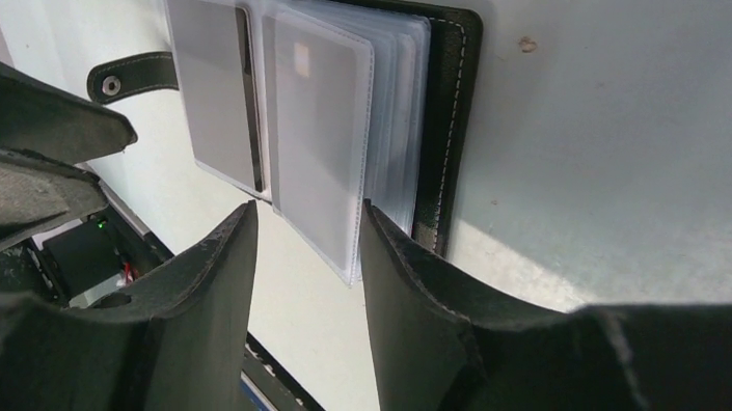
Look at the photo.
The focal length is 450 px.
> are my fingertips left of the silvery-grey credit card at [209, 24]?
No
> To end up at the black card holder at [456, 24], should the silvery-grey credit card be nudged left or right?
right
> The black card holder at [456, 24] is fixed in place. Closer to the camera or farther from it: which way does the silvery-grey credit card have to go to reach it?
closer
